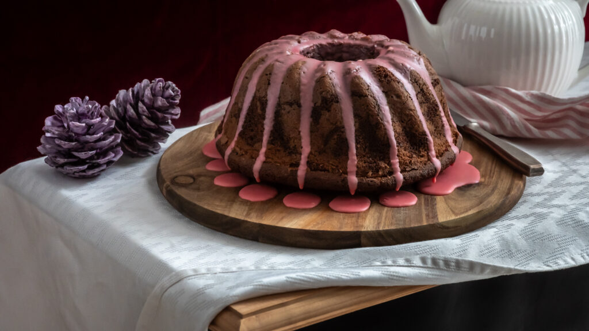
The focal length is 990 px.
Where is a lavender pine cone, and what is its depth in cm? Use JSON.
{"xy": [80, 139], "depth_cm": 98.4}
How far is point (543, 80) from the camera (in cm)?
118.4
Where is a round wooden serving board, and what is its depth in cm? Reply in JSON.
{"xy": [325, 220], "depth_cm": 90.6}
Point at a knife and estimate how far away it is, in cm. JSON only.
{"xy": [500, 147], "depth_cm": 104.1}
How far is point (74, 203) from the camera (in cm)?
96.5
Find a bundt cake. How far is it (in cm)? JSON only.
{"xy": [337, 115], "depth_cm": 94.1}
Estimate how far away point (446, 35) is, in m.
1.194
